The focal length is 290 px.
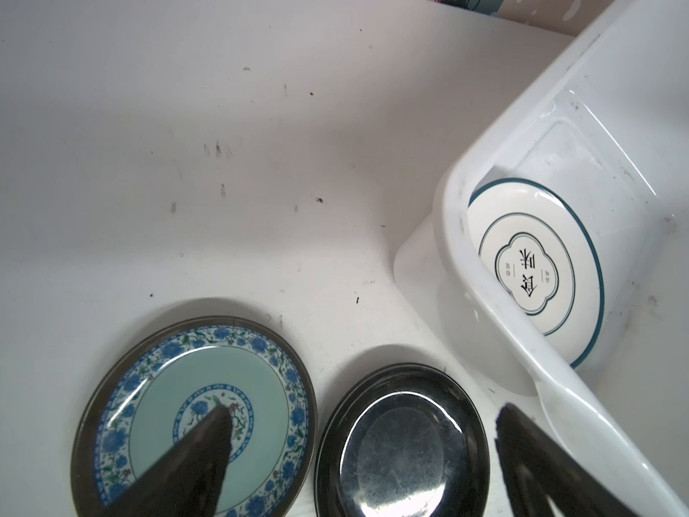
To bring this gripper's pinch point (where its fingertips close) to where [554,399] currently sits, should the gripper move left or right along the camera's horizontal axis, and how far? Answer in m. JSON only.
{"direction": "right", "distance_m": 0.097}

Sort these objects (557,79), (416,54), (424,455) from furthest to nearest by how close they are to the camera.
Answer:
(416,54)
(424,455)
(557,79)

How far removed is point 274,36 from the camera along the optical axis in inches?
11.76

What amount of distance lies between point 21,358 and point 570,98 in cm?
61.2

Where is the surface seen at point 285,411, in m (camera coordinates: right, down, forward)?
(-0.046, 0.112, 0.234)

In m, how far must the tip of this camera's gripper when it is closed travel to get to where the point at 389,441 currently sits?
0.18

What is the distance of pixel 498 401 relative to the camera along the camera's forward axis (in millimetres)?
256

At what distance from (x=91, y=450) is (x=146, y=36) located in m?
0.31

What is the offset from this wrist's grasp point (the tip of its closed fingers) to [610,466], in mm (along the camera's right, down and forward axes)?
(131, 51, 47)

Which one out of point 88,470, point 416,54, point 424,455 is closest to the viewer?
point 88,470

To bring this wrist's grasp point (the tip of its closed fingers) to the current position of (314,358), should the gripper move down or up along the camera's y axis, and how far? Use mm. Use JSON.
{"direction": "down", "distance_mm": 30}

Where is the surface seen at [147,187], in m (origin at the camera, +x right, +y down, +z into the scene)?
(-0.161, -0.055, 0.247)

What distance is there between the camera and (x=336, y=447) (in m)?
0.23

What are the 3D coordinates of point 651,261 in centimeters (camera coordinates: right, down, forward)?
(40.5, 0.4, 35.6)

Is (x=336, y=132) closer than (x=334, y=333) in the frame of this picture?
No

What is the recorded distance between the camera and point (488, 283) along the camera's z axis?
131 millimetres

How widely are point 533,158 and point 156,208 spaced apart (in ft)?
1.34

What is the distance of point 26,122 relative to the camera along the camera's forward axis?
0.780 ft

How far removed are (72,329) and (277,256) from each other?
0.486 feet

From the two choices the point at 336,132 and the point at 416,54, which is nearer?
the point at 336,132

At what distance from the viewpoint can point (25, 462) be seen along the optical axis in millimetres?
203

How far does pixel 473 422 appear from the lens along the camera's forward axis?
9.97 inches

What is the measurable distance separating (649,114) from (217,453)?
528 millimetres

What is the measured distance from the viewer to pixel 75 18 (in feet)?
0.85

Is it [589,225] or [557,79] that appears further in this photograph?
[589,225]

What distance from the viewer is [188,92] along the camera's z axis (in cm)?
26.9

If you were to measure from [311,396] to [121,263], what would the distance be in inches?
6.84
